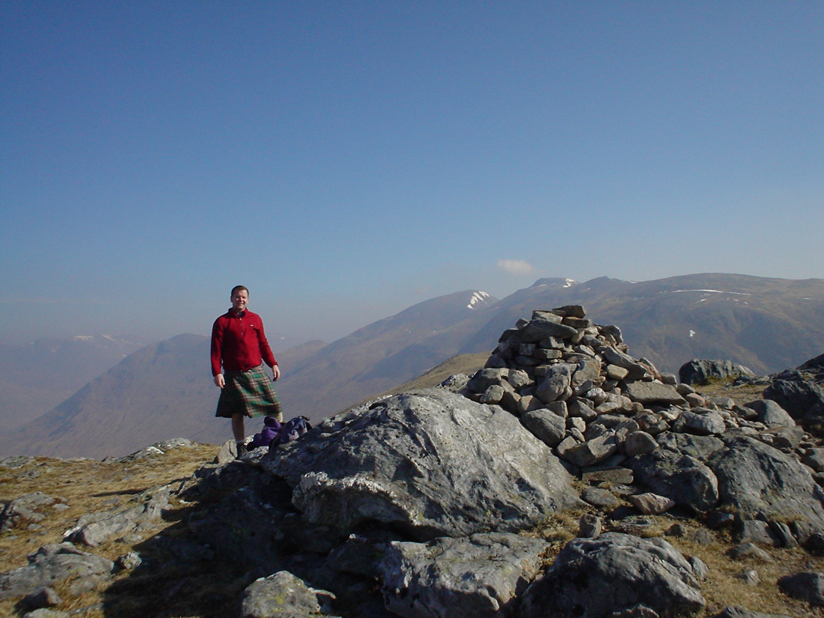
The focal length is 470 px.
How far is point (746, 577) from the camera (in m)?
5.367
